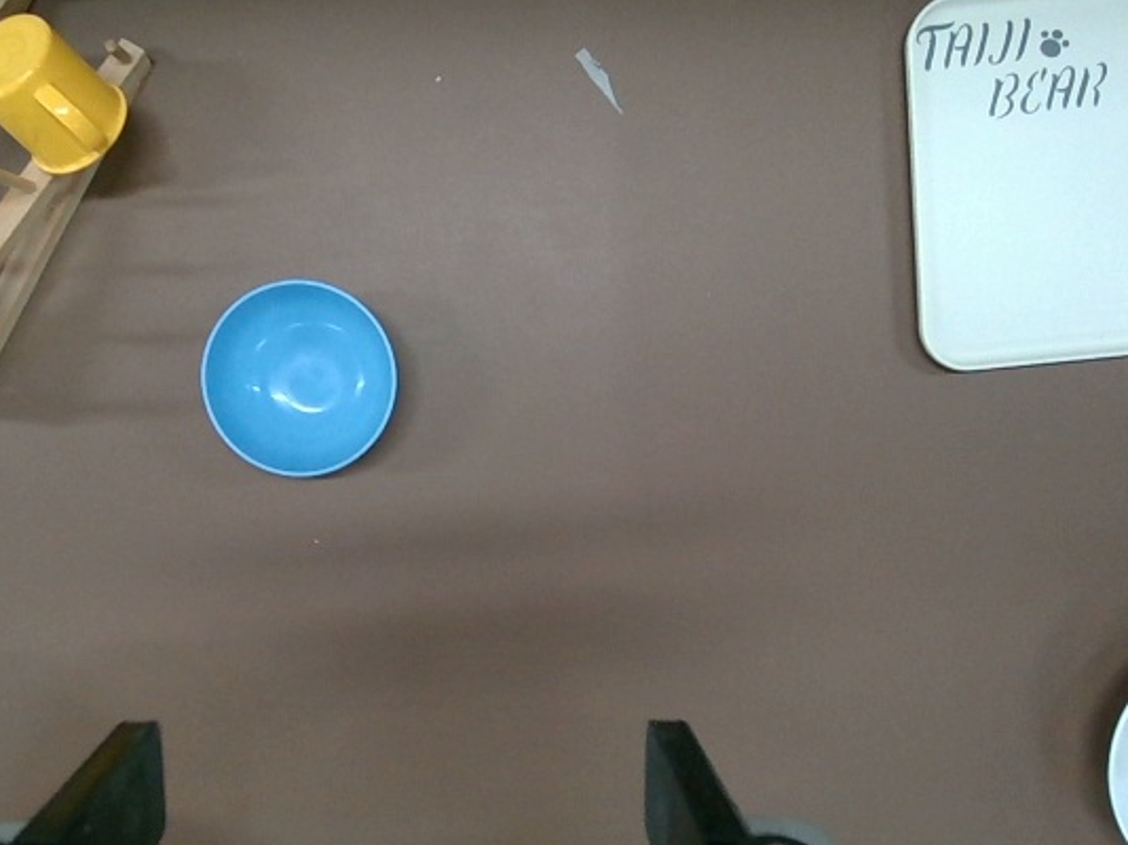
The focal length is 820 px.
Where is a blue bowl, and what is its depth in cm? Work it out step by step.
Location: (298, 358)
Edges: (229, 308), (368, 447)
Span in pixels = √((368 − 229)² + (447 − 308)²) = 197 px
Actual span ≈ 13.7 cm
Depth = focal length × actual span ÷ span in pixels = 820 × 13.7 ÷ 197 = 57.0 cm
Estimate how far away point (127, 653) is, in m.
0.628
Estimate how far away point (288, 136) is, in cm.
59.4
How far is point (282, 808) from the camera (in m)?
0.635
